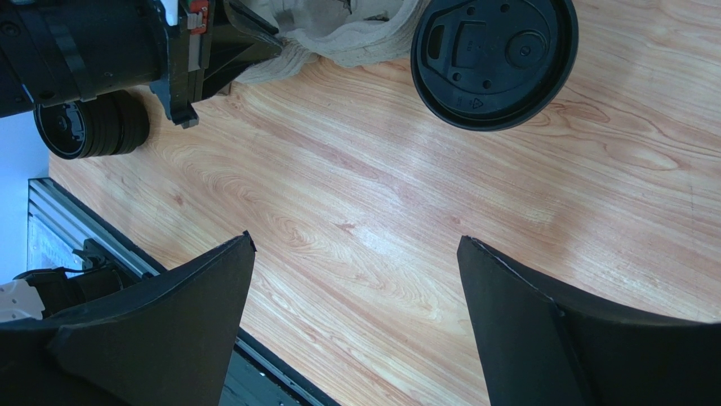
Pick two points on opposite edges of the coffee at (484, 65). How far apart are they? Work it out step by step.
Physical span ~ 8.4 cm
Opposite edges: (410, 65), (572, 65)
Apparent span = 572 - 410 = 162 px
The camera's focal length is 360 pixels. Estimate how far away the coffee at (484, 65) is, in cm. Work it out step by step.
Distance = focal length * physical span / apparent span = 360 * 8.4 / 162 = 18.7 cm
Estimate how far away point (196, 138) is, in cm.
45.9
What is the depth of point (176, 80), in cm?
19.1
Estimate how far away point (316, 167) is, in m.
0.38
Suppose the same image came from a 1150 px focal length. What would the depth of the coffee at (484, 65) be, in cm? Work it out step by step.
Distance = focal length * physical span / apparent span = 1150 * 8.4 / 162 = 59.6 cm
